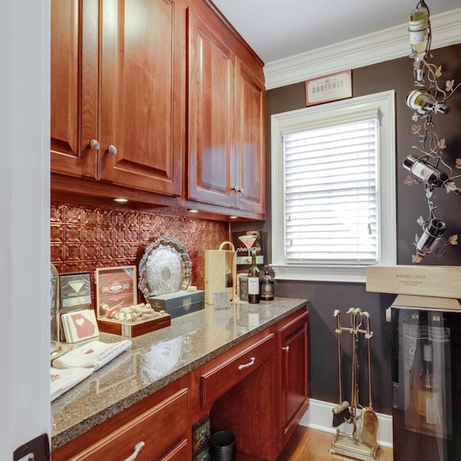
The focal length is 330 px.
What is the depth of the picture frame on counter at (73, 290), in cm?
137.4
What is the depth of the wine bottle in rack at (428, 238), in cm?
183.8
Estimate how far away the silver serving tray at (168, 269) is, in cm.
188.9
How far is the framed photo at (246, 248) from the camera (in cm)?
248.6
